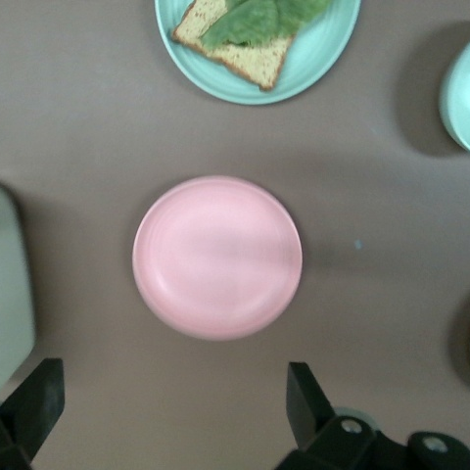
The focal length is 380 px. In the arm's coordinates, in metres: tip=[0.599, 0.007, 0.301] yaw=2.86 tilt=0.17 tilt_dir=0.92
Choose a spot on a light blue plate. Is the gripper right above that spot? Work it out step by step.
Light blue plate: at (317, 46)
Going straight down, the gripper lands at: (206, 228)
Offset right in the picture ≈ 0.119 m
Offset up in the picture ≈ 0.195 m
Picture right, in the arm's axes = (cos(yaw), sin(yaw)) = (cos(2.86), sin(2.86)) = (-0.961, 0.278)
Picture up, in the arm's axes = (-sin(yaw), cos(yaw)) = (-0.278, -0.961)
Move = offset right · picture right + offset up · picture up = 0.119 · (-0.961, 0.278) + 0.195 · (-0.278, -0.961) = (-0.169, -0.154) m
New position = tip + move = (0.599, 0.007) + (-0.169, -0.154) = (0.430, -0.147) m
Distance to move = √((-0.169)² + (-0.154)²) = 0.229 m
Lined up (within 0.02 m)? 0.229 ≥ 0.02, so no
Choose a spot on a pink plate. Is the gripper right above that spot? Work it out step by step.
Pink plate: at (217, 259)
Going straight down, the gripper lands at: (206, 228)
Offset right in the picture ≈ 0.013 m
Offset up in the picture ≈ -0.040 m
Picture right, in the arm's axes = (cos(yaw), sin(yaw)) = (cos(2.86), sin(2.86)) = (-0.961, 0.278)
Picture up, in the arm's axes = (-sin(yaw), cos(yaw)) = (-0.278, -0.961)
Move = offset right · picture right + offset up · picture up = 0.013 · (-0.961, 0.278) + (-0.040) · (-0.278, -0.961) = (-0.001, 0.042) m
New position = tip + move = (0.599, 0.007) + (-0.001, 0.042) = (0.598, 0.049) m
Distance to move = √((-0.001)² + 0.042²) = 0.042 m
Lined up (within 0.02 m)? 0.042 ≥ 0.02, so no
